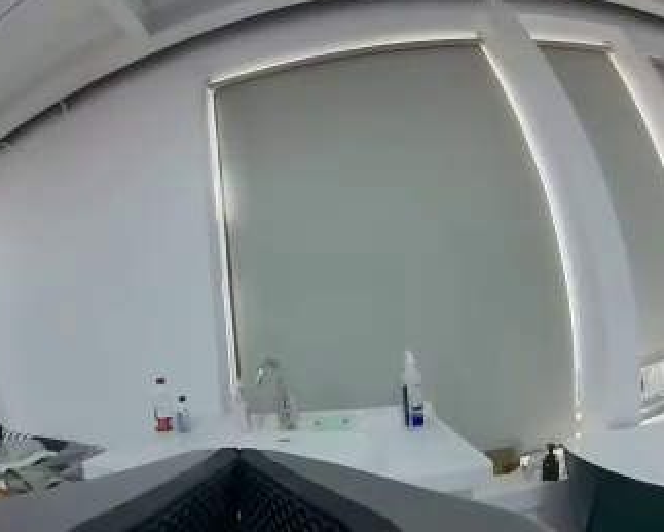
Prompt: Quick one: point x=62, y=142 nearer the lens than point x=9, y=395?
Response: Nope

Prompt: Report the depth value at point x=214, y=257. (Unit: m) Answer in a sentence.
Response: Along the camera's viewing axis, point x=214, y=257 is 1.25 m out.

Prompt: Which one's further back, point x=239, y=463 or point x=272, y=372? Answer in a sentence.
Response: Of point x=239, y=463 and point x=272, y=372, the one with the larger depth is point x=272, y=372.

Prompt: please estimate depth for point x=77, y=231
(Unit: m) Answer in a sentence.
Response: In camera coordinates, point x=77, y=231 has a depth of 1.22 m.

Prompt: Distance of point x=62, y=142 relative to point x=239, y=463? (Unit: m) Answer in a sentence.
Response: The vector from point x=239, y=463 to point x=62, y=142 has a length of 2.17 m.

